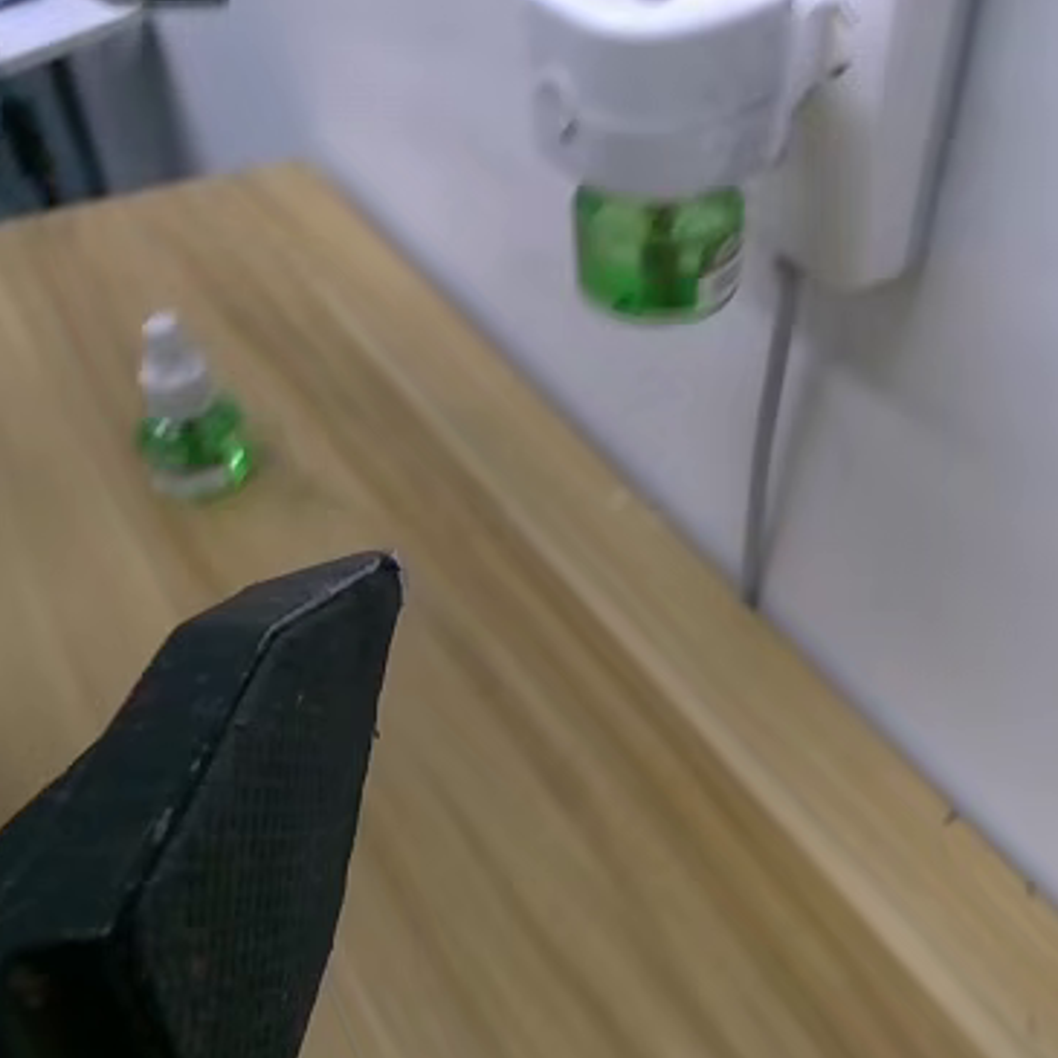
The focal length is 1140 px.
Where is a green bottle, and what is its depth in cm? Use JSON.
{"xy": [656, 259], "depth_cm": 28.1}
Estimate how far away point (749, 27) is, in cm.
24.6
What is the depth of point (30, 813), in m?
0.063
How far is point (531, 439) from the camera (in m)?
0.532
